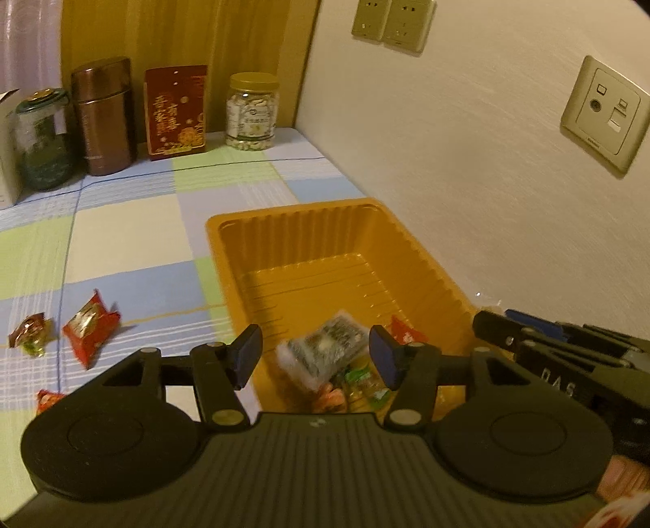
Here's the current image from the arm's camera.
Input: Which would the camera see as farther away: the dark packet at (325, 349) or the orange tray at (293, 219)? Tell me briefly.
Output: the orange tray
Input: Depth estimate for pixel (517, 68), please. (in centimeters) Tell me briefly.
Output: Approximately 22 centimeters.
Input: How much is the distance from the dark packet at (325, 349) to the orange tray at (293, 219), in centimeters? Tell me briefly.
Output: Roughly 15 centimeters.
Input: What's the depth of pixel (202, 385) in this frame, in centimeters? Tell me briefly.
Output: Its depth is about 7 centimeters.
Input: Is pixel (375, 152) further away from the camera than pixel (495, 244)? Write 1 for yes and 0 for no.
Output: 1
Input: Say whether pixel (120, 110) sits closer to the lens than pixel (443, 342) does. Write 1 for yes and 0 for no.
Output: 0
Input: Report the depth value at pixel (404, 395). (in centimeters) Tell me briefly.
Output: About 7 centimeters from the camera.
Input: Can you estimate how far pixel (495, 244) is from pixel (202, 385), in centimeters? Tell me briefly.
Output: My estimate is 34 centimeters.
